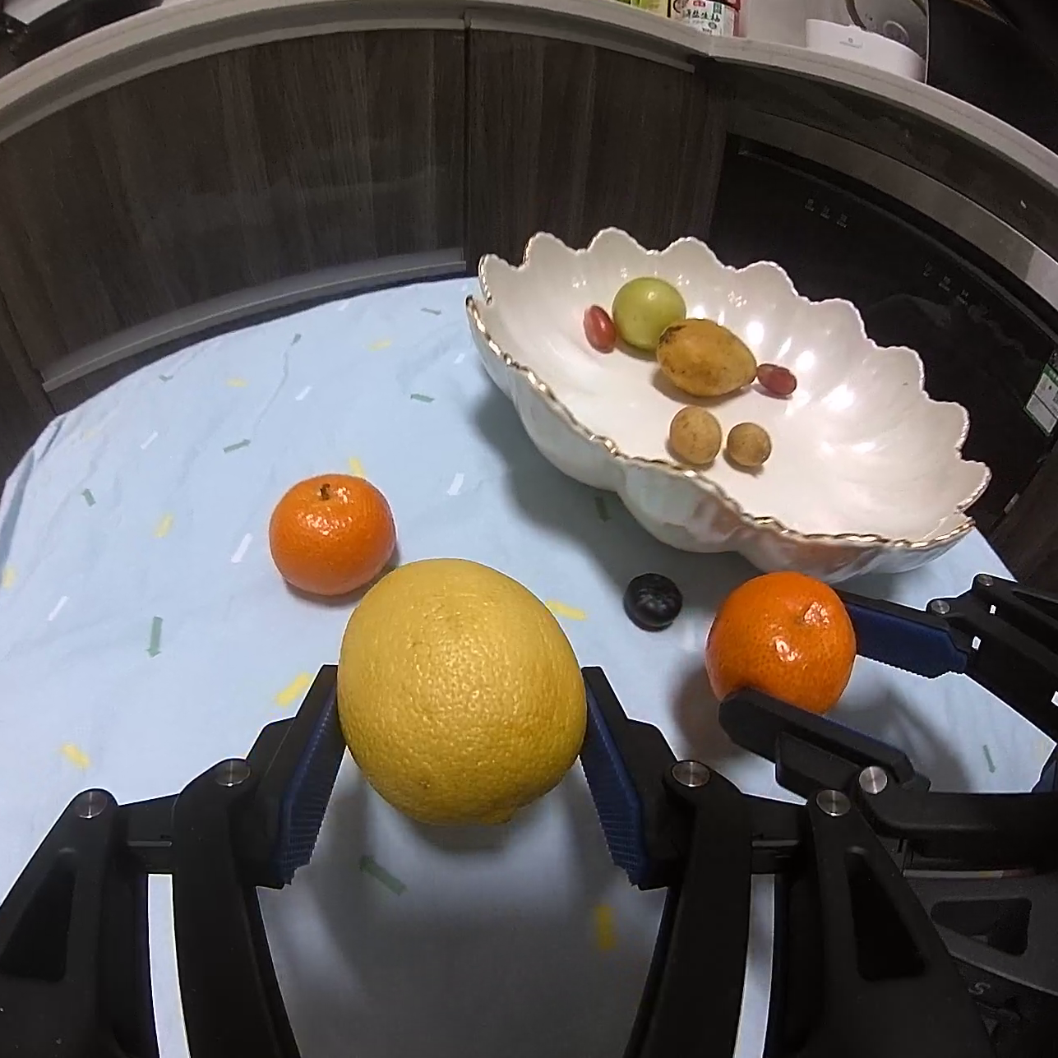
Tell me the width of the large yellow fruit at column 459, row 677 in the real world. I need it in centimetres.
4.9
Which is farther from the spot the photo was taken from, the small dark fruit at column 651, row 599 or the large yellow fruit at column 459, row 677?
small dark fruit
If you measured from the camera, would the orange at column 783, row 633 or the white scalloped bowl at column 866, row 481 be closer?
orange
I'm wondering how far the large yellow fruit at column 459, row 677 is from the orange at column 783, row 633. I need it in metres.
0.087
